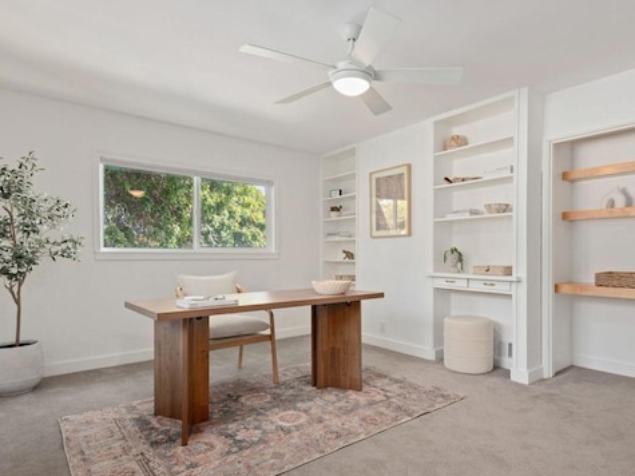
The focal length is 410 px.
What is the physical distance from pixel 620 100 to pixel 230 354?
13.8ft

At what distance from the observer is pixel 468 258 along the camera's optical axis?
163 inches

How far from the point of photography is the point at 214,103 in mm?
3923

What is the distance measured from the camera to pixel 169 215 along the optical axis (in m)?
4.65

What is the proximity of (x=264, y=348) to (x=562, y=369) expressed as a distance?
3043 millimetres

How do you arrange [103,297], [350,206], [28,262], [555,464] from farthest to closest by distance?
[350,206] > [103,297] > [28,262] > [555,464]

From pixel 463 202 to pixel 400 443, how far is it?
8.88 feet

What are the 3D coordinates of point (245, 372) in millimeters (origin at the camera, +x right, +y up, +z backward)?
(-636, -1209, -3695)

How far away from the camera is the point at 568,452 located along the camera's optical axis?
2039mm

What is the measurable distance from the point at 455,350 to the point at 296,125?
111 inches

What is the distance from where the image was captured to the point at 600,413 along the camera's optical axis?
8.26ft

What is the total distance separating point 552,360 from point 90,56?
14.2 ft

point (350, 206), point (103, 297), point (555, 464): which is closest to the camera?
point (555, 464)

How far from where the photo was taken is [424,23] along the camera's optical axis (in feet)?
8.06

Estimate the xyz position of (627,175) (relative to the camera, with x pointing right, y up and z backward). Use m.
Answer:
(2.62, 0.53, -3.26)

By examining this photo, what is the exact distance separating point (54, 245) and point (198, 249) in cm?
141

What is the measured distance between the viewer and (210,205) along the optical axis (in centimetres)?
493

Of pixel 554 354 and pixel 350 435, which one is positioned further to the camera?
pixel 554 354

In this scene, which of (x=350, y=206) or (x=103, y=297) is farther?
(x=350, y=206)

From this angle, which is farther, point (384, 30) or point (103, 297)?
point (103, 297)

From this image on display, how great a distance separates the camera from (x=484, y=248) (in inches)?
157

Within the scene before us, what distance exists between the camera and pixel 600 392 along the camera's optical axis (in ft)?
9.52

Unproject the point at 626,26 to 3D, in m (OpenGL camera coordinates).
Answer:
(1.87, 1.28, -2.38)
